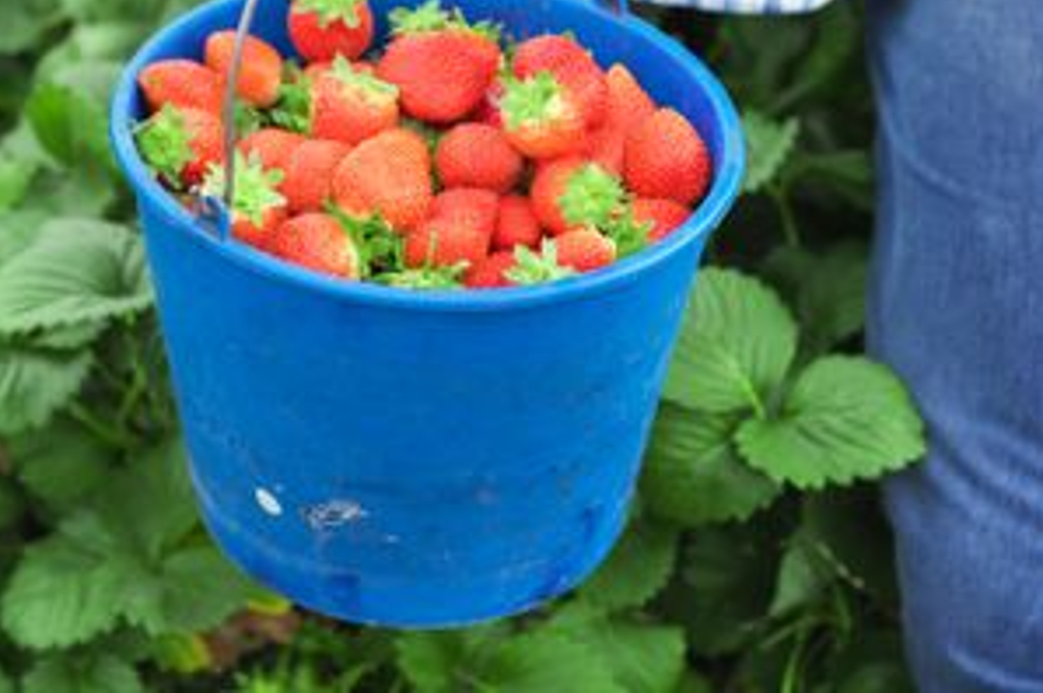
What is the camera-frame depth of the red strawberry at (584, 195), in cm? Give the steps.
Edges: (528, 195), (627, 195)
True size parallel to the image plane ≈ 3.9 cm
Apparent size = 627 - 528 = 99 px
Focal length ≈ 4470 px
Depth = focal length * true size / apparent size = 4470 * 3.9 / 99 = 176.1 cm
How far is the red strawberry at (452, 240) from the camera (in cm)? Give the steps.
Edges: (404, 243), (490, 241)
True size parallel to the image plane ≈ 3.4 cm
Apparent size = sqrt((490 - 404)^2 + (243 - 241)^2) = 86 px
Depth = focal length * true size / apparent size = 4470 * 3.4 / 86 = 176.7 cm
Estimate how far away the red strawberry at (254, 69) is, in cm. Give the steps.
Edges: (204, 62), (284, 62)
True size parallel to the image plane ≈ 3.3 cm
Apparent size = 284 - 204 = 80 px
Depth = focal length * true size / apparent size = 4470 * 3.3 / 80 = 184.4 cm
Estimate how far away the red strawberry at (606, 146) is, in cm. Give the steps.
Edges: (605, 122), (606, 170)
True size parallel to the image plane ≈ 1.9 cm
Apparent size = sqrt((606 - 605)^2 + (170 - 122)^2) = 48 px
Depth = focal length * true size / apparent size = 4470 * 1.9 / 48 = 176.9 cm
